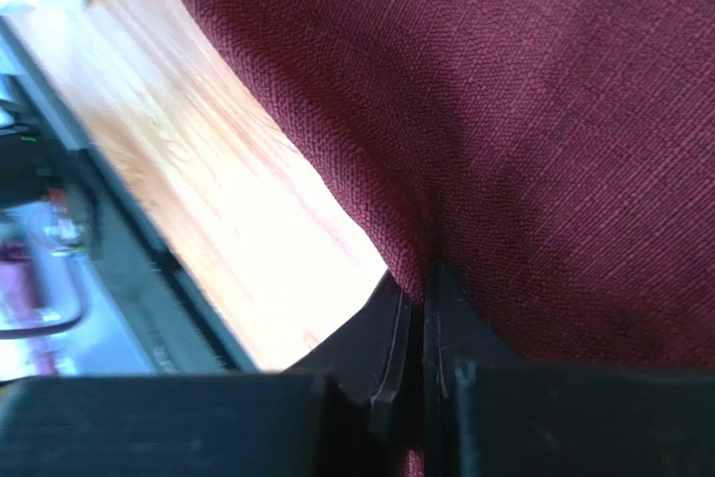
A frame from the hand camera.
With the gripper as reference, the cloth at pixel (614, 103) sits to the right.
